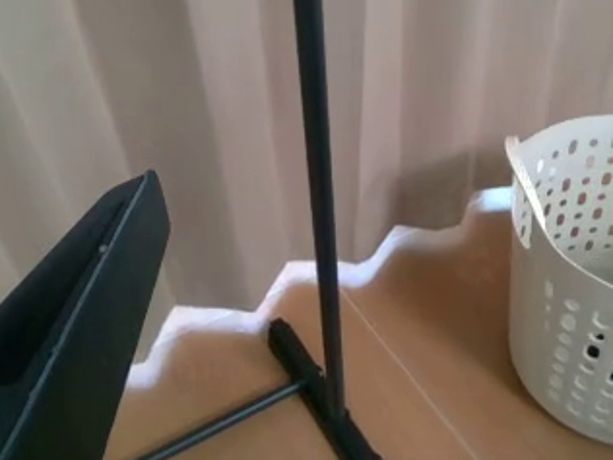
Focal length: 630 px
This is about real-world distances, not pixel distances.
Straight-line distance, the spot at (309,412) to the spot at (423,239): 0.413 m.
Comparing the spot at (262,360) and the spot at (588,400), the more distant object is the spot at (262,360).
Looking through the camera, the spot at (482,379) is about 0.927 m away.
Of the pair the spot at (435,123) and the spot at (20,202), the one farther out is the spot at (435,123).
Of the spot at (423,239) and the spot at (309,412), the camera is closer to the spot at (309,412).
